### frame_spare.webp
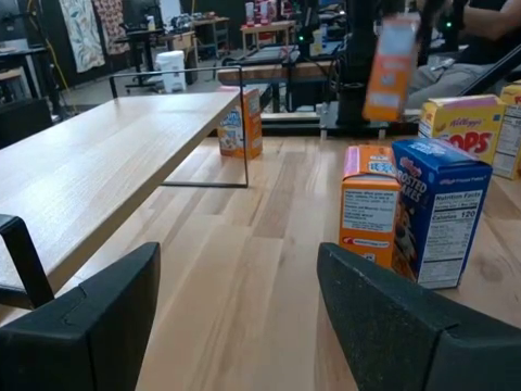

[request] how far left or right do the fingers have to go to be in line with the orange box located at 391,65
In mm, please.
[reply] Roughly 220 millimeters right for the orange box located at 391,65.
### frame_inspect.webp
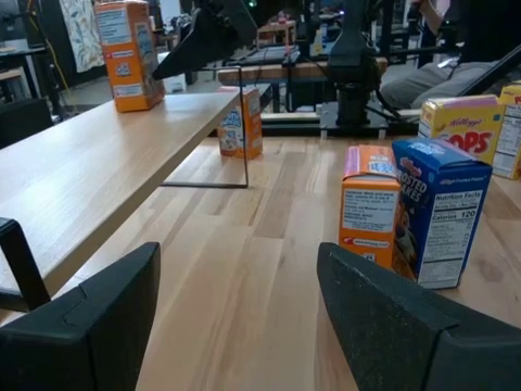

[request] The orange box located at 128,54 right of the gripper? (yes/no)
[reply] no
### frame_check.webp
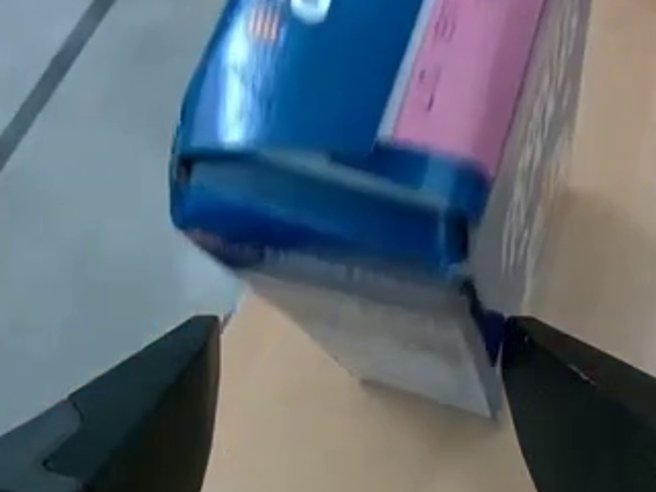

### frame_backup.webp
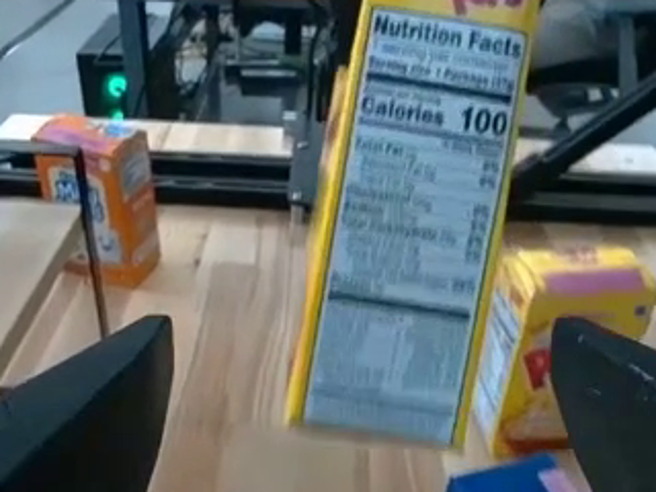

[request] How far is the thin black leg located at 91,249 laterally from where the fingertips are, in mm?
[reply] 129 millimeters left to line up with the thin black leg located at 91,249.
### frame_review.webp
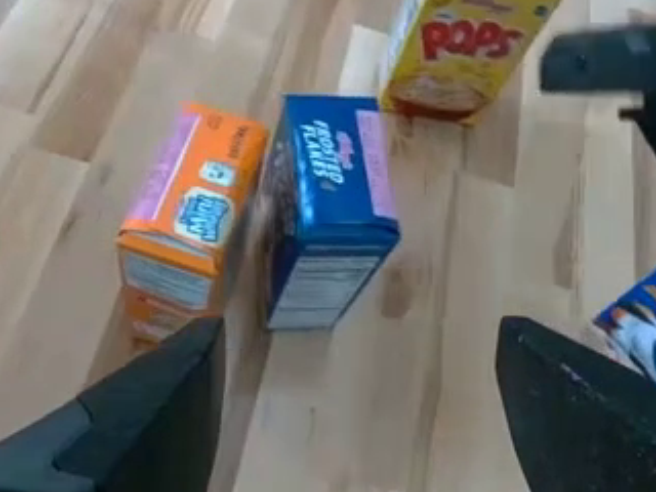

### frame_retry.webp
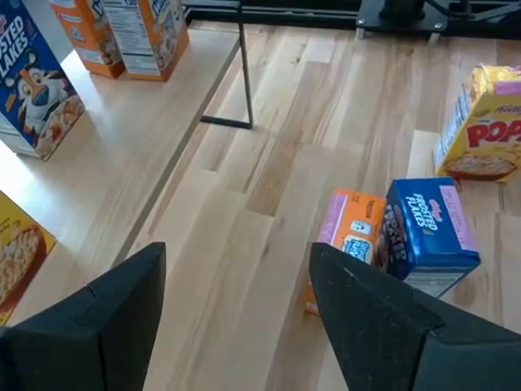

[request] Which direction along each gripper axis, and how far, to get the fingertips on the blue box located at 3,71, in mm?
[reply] The move is 167 millimeters left, 56 millimeters up and 184 millimeters forward.
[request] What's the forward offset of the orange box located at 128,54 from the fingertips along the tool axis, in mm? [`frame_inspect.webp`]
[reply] About 340 millimeters.
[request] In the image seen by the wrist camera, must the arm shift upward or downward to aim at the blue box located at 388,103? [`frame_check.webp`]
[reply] Move the hand up.
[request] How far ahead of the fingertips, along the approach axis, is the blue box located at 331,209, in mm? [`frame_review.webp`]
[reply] It's 161 millimeters.
